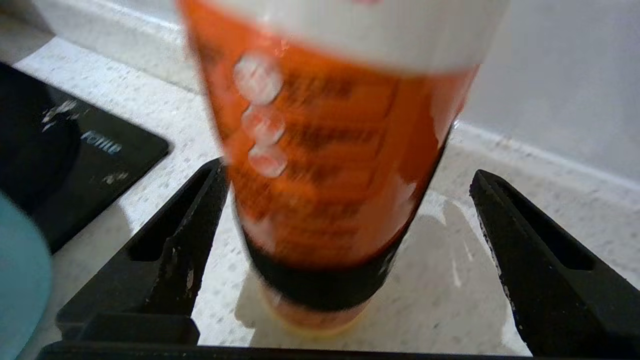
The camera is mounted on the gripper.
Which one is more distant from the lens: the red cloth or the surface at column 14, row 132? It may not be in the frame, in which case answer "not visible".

not visible

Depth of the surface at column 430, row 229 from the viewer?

182 millimeters.

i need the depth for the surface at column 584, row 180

176 millimeters.

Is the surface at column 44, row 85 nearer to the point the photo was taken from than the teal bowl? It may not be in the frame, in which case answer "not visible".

No.

